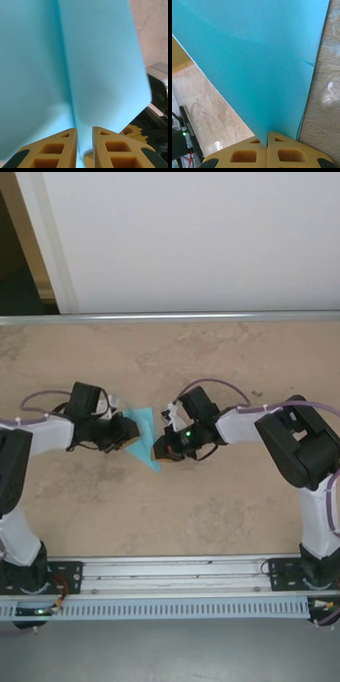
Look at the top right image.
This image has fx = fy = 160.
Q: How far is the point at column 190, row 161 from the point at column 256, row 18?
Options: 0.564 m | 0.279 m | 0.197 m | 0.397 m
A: 0.397 m
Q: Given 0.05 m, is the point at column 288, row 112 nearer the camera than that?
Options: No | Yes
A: No
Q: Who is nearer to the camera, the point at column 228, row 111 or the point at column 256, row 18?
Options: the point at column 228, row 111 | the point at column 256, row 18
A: the point at column 256, row 18
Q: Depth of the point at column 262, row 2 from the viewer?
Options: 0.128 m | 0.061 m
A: 0.061 m
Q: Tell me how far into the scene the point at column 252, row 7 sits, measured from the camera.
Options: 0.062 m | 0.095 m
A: 0.062 m
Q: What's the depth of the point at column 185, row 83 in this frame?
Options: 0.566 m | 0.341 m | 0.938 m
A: 0.341 m
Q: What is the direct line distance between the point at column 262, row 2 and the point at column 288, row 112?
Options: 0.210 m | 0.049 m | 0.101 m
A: 0.049 m
